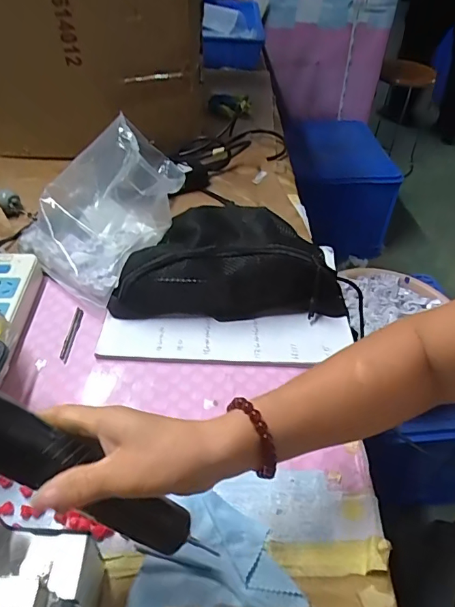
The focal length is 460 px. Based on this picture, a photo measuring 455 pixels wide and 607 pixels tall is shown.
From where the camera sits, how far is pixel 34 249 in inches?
25.36

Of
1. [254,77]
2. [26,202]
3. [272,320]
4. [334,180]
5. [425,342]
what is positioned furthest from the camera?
[334,180]

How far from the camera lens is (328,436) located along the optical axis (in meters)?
0.330

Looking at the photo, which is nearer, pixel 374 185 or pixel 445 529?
pixel 445 529

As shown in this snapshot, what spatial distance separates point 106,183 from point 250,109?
25.48 inches

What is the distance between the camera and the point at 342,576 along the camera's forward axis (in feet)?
1.203

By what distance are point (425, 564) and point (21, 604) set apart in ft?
1.383

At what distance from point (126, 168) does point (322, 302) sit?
300 millimetres

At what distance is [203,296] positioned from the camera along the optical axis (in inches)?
21.63

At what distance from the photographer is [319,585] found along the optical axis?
0.361m

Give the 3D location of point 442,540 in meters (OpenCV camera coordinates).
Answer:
(0.239, 0.263, 0.509)

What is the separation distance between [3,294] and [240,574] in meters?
0.414

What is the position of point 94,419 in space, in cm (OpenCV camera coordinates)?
(-8.4, 7.4, 29.1)

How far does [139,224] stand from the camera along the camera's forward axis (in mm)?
647

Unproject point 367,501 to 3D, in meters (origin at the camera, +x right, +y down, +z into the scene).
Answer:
(0.125, 0.177, 0.408)

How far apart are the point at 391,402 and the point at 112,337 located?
33.2cm

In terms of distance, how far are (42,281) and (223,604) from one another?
0.451 m

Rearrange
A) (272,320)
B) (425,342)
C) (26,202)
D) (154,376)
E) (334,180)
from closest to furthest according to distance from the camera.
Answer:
(425,342)
(154,376)
(272,320)
(26,202)
(334,180)

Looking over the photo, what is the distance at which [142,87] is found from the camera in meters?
0.866

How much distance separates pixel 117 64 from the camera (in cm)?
86.2

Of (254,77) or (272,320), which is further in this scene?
(254,77)

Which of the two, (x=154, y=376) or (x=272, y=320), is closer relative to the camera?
(x=154, y=376)

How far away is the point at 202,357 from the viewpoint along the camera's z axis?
20.61 inches
